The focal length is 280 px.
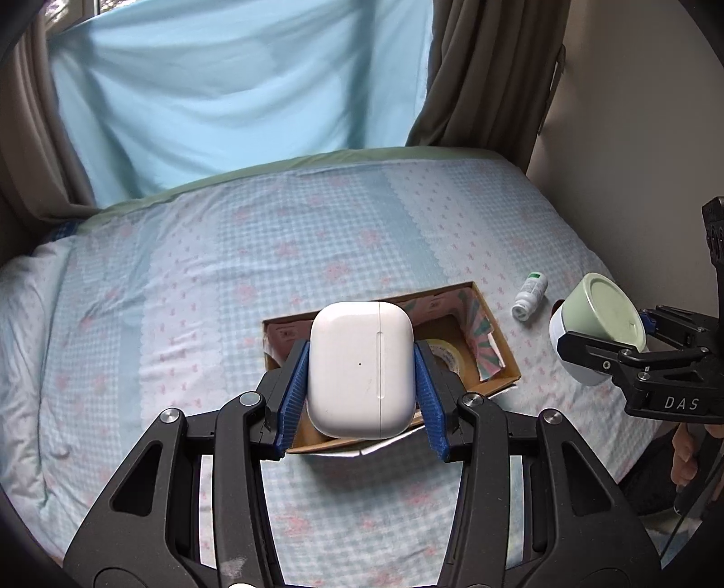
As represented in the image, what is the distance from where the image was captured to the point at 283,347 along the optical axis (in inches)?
15.44

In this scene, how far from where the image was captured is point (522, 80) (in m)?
0.672

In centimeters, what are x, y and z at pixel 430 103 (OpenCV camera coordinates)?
(21.1, -54.0, 73.2)

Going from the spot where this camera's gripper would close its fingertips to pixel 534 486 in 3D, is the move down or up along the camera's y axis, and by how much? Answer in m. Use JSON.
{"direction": "down", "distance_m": 0.022}

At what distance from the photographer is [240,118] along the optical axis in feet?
2.402

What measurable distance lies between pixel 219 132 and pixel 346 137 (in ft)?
1.514

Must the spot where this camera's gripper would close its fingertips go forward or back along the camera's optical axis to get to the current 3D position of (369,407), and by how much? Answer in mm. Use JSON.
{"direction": "back", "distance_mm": 38}

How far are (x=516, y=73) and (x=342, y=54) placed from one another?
1.921ft

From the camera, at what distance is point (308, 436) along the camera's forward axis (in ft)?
1.117

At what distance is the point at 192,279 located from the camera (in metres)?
0.478

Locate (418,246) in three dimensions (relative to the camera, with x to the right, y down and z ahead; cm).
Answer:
(11.4, -6.2, 56.0)

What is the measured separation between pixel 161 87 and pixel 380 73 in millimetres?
727

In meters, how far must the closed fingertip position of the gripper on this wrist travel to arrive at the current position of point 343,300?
0.348

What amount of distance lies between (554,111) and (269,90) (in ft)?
3.235

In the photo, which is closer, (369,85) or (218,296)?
(218,296)

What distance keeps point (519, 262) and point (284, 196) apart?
1.847 feet

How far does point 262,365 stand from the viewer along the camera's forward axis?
1.314 ft

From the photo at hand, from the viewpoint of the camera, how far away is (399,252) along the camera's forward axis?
1.797 feet

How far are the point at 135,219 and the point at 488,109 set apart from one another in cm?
114.2

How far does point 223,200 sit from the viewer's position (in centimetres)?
60.7

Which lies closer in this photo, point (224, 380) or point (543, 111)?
point (224, 380)

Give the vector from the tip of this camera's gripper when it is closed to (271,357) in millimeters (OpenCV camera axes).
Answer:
(-113, 65, 193)

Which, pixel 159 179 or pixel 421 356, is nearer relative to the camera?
pixel 421 356

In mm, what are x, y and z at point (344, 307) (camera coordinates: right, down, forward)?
(-7, 13, 114)

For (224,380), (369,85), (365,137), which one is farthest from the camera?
(365,137)

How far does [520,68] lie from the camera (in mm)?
632

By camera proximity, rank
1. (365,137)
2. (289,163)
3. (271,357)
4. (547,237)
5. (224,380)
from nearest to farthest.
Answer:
(271,357) → (224,380) → (547,237) → (289,163) → (365,137)
